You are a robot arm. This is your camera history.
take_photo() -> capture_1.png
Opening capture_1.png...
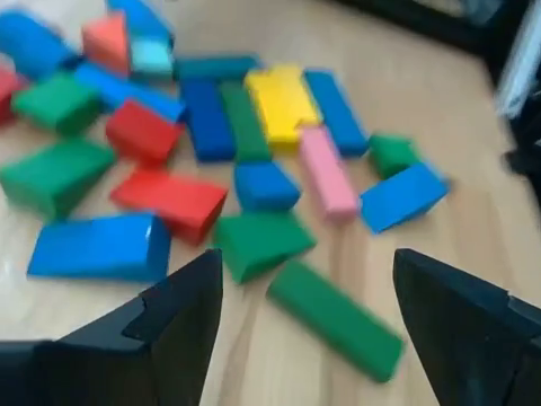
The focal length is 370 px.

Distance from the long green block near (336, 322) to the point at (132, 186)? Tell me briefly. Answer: Around 13.0 cm, point to point.
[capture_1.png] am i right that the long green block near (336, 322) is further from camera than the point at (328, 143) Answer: No
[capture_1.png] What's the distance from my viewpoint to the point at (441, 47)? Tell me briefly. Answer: That's 45.5 cm.
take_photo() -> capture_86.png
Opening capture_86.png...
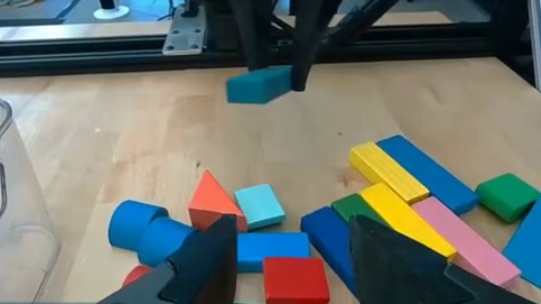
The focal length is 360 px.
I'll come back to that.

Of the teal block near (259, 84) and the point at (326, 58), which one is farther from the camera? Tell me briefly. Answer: The point at (326, 58), by depth.
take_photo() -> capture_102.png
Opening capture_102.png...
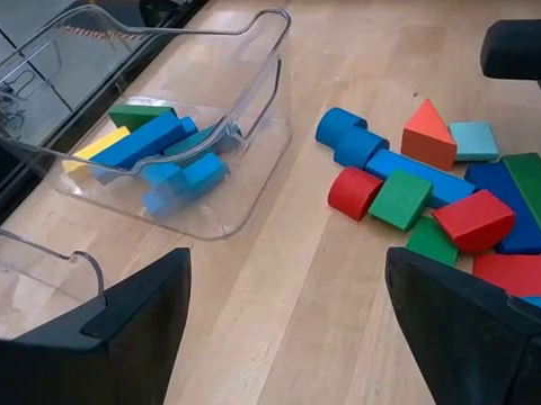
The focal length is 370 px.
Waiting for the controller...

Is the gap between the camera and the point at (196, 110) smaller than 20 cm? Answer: No
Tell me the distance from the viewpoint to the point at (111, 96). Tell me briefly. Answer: Close to 43.4 cm.
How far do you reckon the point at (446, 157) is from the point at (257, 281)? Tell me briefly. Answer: It comes to 16.9 cm.
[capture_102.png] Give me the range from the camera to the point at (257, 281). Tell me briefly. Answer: I'd estimate 25.7 cm.
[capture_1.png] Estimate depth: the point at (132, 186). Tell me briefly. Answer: 20.0 cm from the camera.
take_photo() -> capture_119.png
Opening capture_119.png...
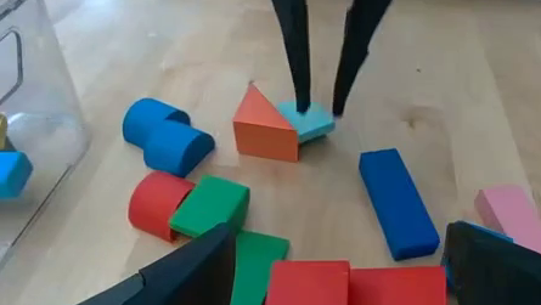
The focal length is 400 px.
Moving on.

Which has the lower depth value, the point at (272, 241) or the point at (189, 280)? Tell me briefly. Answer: Closer: the point at (189, 280)
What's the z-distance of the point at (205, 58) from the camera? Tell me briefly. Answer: Roughly 35.7 cm.
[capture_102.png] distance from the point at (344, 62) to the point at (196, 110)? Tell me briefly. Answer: Close to 16.9 cm.
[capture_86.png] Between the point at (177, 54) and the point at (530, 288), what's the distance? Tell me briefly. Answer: The distance is about 41.8 cm.
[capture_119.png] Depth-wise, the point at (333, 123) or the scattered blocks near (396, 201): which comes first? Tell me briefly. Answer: The closer one is the scattered blocks near (396, 201).
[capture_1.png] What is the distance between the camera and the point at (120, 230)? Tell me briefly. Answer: 17.1 cm or so.
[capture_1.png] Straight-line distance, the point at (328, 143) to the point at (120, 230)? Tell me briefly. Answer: Straight line: 15.4 cm.
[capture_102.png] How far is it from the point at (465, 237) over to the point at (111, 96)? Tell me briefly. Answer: Around 40.3 cm.
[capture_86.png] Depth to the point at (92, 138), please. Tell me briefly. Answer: It's roughly 35.4 cm from the lens.
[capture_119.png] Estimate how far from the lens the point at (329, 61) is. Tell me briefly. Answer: 34.7 cm.
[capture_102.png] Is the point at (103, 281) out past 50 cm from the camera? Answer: No
